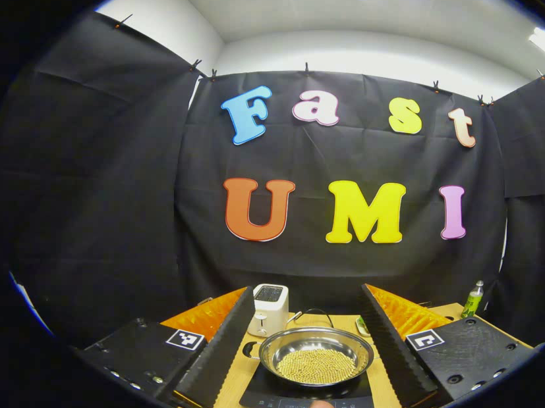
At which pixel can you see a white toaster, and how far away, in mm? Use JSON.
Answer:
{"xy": [269, 309], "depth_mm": 571}

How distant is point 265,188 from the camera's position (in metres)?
0.949

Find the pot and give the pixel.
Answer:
(316, 355)

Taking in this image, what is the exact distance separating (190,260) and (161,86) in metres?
0.982

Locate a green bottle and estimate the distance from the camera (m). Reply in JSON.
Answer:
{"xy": [472, 299], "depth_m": 0.446}

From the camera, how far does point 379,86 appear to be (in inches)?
34.38

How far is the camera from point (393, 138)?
2.803 ft

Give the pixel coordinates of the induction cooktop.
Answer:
[261,396]

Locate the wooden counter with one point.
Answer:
[383, 389]

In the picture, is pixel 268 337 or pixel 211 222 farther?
pixel 211 222

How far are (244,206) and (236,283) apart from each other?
0.418 meters

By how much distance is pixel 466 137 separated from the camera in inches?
30.02

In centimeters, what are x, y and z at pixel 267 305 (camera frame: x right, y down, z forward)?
(-3.0, 36.0, 59.6)

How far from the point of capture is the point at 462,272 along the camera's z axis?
736mm

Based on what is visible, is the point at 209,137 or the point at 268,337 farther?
the point at 209,137

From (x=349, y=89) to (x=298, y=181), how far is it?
63.7 centimetres

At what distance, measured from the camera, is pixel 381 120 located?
869 mm

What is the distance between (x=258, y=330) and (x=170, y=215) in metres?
0.714

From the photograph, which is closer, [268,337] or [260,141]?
[268,337]

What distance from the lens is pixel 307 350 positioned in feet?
1.400

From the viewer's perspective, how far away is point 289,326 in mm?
673

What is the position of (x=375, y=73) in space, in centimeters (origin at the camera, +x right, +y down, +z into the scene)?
(56.6, -88.6, 90.2)
